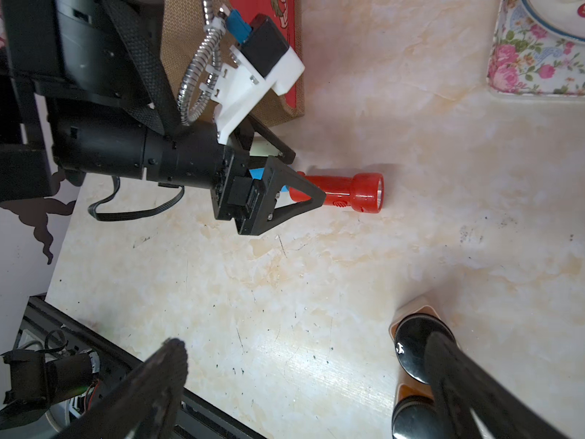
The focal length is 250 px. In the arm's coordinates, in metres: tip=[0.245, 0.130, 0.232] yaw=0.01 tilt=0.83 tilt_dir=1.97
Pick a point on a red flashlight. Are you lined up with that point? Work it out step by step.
Red flashlight: pixel (343, 189)
Spot straight below the gripper: (380, 310)
Gap right in the image ≈ -0.029 m
Gap up in the image ≈ 0.132 m
Image right, in the arm's axes = (cos(yaw), sin(yaw)) = (cos(0.01), sin(0.01)) = (1.000, 0.010)
Image up, in the arm's axes = (-sin(yaw), cos(yaw)) = (-0.010, 1.000)
Move = gap right · image right + gap up · image up = -0.029 · (1.000, 0.010) + 0.132 · (-0.010, 1.000) = (-0.030, 0.132) m
Target = tip + move = (0.245, 0.130) + (-0.030, 0.132) = (0.215, 0.262) m
Distance to move = √((-0.030)² + 0.132²) = 0.135 m
Lined up (within 0.02 m)? 0.135 ≥ 0.02, so no
